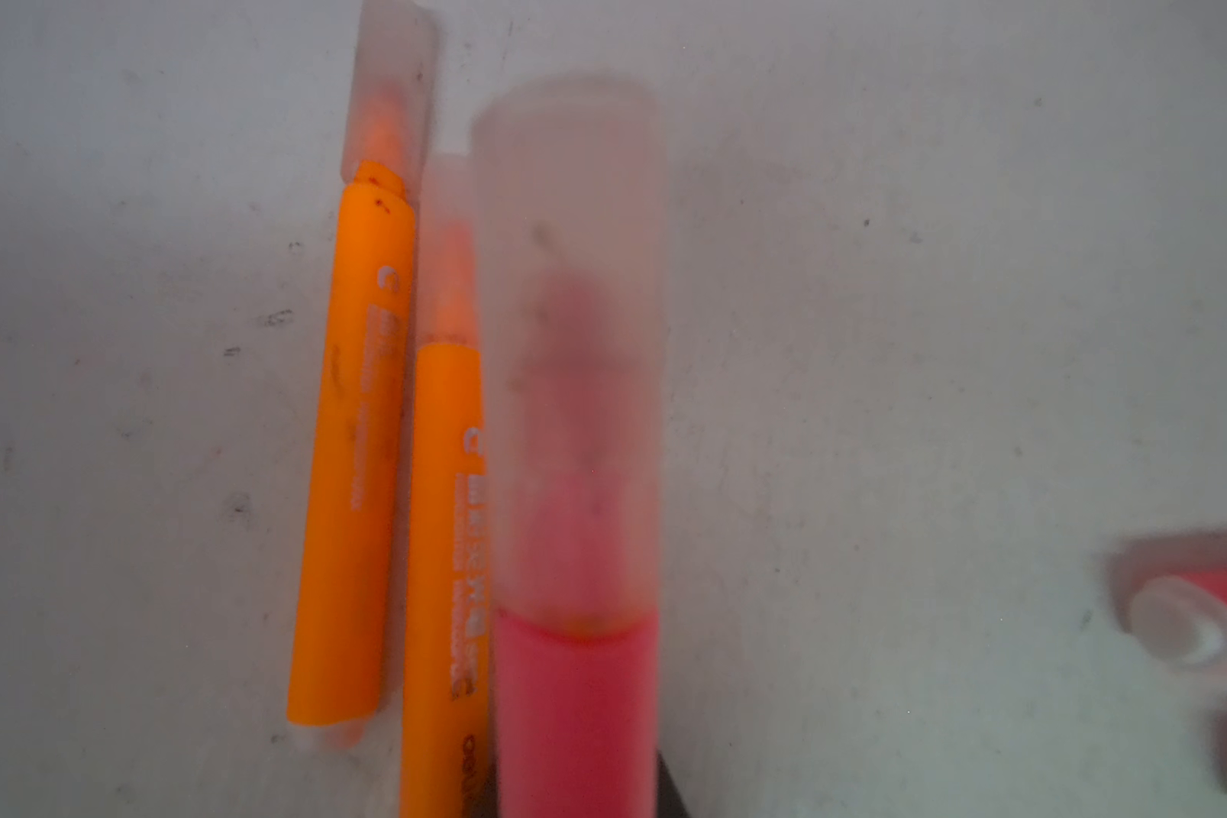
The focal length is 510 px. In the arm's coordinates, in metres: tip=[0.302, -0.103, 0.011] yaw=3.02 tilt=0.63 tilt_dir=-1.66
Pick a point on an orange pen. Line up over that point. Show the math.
Orange pen: pixel (358, 418)
Spot straight below the gripper: (571, 738)
Gap right in the image ≈ -0.039 m
Gap up in the image ≈ 0.056 m
Image right, in the arm's axes = (cos(yaw), sin(yaw)) = (cos(3.02), sin(3.02)) = (-0.993, 0.121)
Image up, in the arm's axes = (-sin(yaw), cos(yaw)) = (-0.121, -0.993)
Move = gap right · image right + gap up · image up = -0.039 · (-0.993, 0.121) + 0.056 · (-0.121, -0.993) = (0.032, -0.060) m
New position = tip + move = (0.302, -0.103) + (0.032, -0.060) = (0.334, -0.163) m
Distance to move = √(0.032² + (-0.060)²) = 0.068 m
Lined up before moving (within 0.02 m)? 0.068 ≥ 0.02, so no
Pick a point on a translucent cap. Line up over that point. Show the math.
Translucent cap: pixel (394, 43)
Spot straight below the gripper: (571, 738)
Gap right in the image ≈ -0.039 m
Gap up in the image ≈ 0.135 m
Image right, in the arm's axes = (cos(yaw), sin(yaw)) = (cos(3.02), sin(3.02)) = (-0.993, 0.121)
Image up, in the arm's axes = (-sin(yaw), cos(yaw)) = (-0.121, -0.993)
Move = gap right · image right + gap up · image up = -0.039 · (-0.993, 0.121) + 0.135 · (-0.121, -0.993) = (0.022, -0.139) m
New position = tip + move = (0.302, -0.103) + (0.022, -0.139) = (0.324, -0.242) m
Distance to move = √(0.022² + (-0.139)²) = 0.141 m
Lined up before moving (within 0.02 m)? 0.141 ≥ 0.02, so no
